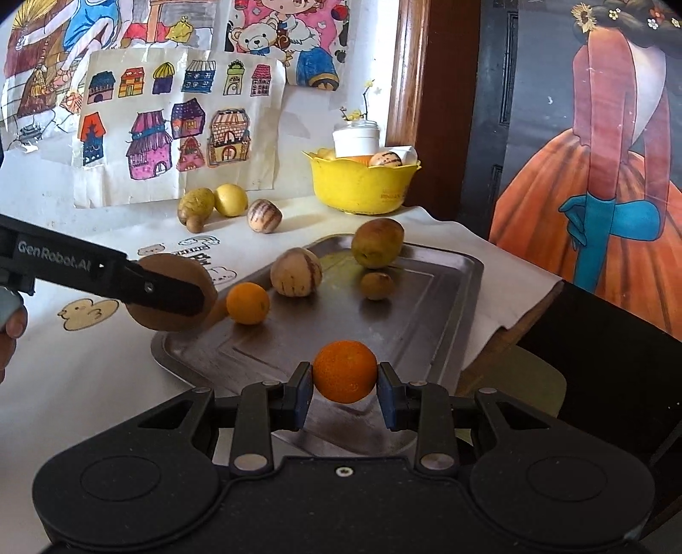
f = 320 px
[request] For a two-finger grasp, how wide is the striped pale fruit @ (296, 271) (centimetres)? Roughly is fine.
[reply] 5 centimetres.
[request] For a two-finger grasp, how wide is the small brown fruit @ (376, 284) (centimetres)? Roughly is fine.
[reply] 3 centimetres.
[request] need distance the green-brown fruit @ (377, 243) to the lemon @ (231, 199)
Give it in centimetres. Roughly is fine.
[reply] 28 centimetres.
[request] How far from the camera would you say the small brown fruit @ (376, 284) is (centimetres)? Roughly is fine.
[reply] 28 centimetres.
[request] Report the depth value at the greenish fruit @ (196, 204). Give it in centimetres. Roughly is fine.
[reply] 43 centimetres.
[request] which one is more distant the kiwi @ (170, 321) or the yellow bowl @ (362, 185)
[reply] The yellow bowl.
